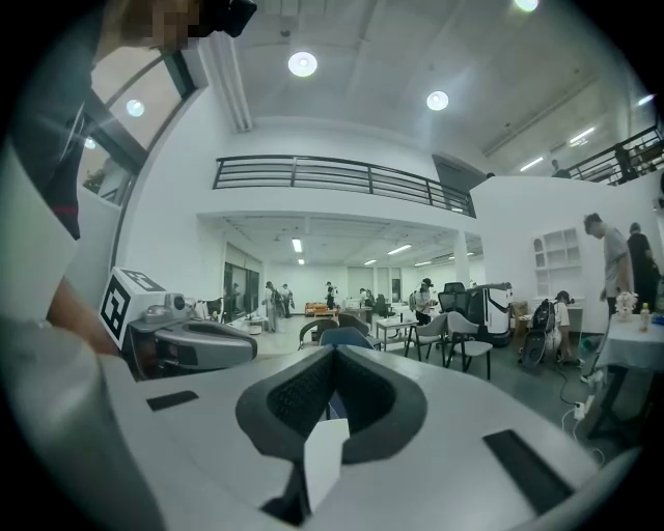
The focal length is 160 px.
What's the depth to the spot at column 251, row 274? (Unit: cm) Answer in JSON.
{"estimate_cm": 568.7}
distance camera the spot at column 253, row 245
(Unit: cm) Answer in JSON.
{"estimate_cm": 482.4}
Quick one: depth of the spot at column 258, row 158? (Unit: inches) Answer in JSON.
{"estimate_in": 110.0}
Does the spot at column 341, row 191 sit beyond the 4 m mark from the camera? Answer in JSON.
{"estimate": false}
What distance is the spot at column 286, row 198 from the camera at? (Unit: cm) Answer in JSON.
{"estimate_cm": 262.0}
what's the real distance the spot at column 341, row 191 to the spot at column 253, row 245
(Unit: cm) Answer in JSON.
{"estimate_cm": 355.1}
